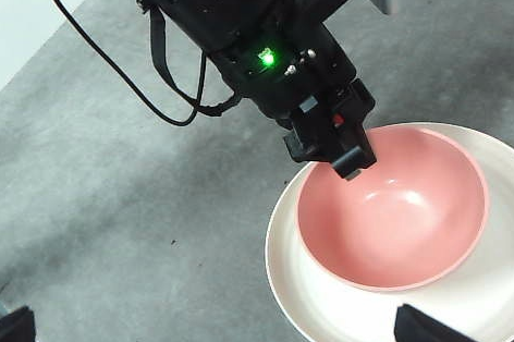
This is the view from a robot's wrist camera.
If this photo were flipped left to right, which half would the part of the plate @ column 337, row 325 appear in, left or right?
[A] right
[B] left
[B] left
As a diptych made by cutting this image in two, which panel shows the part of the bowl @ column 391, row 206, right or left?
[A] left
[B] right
[B] right
